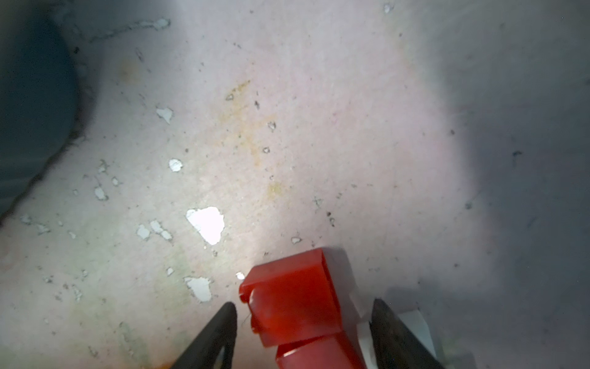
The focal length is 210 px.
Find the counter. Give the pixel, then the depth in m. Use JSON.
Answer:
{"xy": [319, 127], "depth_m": 0.094}

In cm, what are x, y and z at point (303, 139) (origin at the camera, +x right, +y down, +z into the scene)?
(0.2, -2.2, 9.5)

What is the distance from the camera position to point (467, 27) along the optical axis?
0.267 ft

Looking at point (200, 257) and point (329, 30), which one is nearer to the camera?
point (329, 30)

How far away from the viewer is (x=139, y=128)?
10.4 centimetres

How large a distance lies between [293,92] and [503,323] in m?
0.140

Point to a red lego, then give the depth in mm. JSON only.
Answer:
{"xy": [292, 300], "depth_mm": 91}

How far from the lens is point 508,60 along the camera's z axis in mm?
81

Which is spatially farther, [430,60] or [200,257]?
[200,257]

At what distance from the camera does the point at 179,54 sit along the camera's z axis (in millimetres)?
96

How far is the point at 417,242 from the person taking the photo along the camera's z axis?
0.316 ft

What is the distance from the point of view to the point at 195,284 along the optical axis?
0.374 ft

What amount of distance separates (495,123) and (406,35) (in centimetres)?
5.0

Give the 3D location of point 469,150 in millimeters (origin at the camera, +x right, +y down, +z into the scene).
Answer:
(72, -16, 88)

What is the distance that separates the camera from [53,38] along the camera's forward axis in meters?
0.091

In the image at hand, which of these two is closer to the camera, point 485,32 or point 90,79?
point 485,32

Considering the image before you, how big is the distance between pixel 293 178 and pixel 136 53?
92 millimetres

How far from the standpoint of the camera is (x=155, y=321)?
0.396ft

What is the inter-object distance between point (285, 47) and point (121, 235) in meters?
0.126
